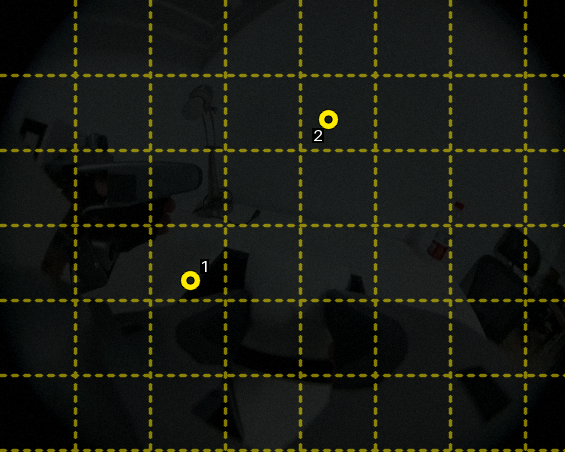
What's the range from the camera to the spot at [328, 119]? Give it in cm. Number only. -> 36.3
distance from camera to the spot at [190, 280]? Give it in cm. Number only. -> 23.4
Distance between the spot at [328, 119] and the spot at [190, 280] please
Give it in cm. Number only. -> 59.4
